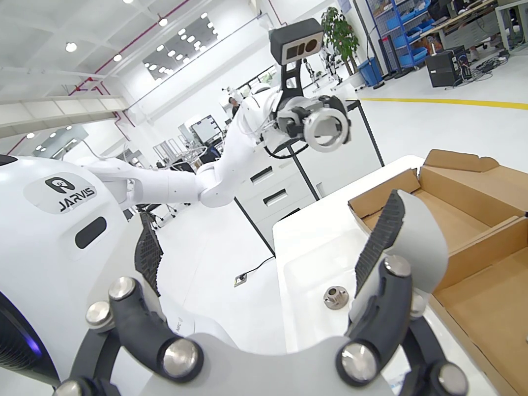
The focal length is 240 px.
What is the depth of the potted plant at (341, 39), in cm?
423.4
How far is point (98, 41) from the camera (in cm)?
483.1
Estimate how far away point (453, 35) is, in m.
2.990
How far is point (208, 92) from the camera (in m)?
6.114
